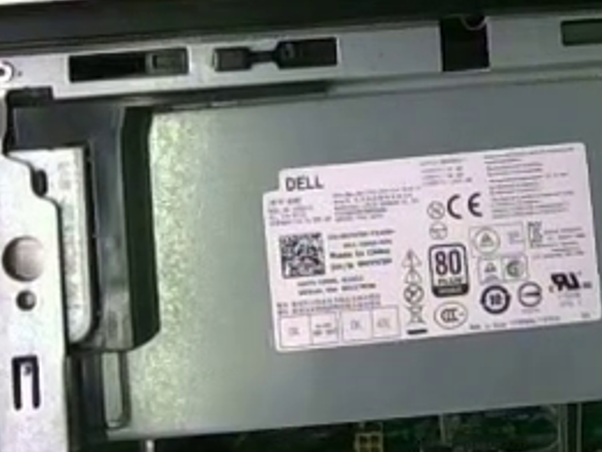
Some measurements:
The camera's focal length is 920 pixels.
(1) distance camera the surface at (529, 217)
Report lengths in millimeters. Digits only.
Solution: 213
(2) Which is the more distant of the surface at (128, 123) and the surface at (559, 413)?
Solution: surface at (559, 413)
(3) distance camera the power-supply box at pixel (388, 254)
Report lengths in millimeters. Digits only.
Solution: 216
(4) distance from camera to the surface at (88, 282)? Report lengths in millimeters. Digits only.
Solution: 210
